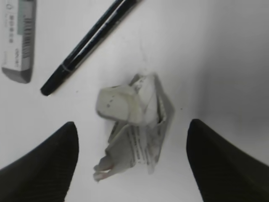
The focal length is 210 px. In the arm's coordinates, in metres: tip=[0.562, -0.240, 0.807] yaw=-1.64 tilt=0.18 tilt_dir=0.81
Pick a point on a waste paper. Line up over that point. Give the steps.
Waste paper: at (134, 126)
Going straight down, the gripper lands at: (134, 131)
Error right in the picture: about 0.001 m
Error up in the picture: about 0.004 m
Picture right, in the arm's axes = (cos(yaw), sin(yaw)) = (cos(-1.64), sin(-1.64)) = (-0.069, -0.998)
Picture up, in the arm's axes = (-sin(yaw), cos(yaw)) = (0.998, -0.069)
Move = error right * picture right + error up * picture up = 0.001 * (-0.069, -0.998) + 0.004 * (0.998, -0.069) = (0.004, -0.001) m
Target = tip + move = (0.562, -0.240) + (0.004, -0.001) = (0.566, -0.241) m
Distance to move = sqrt(0.004^2 + (-0.001)^2) = 0.004 m
Lined up already (within 0.02 m)? 0.004 < 0.02, so yes
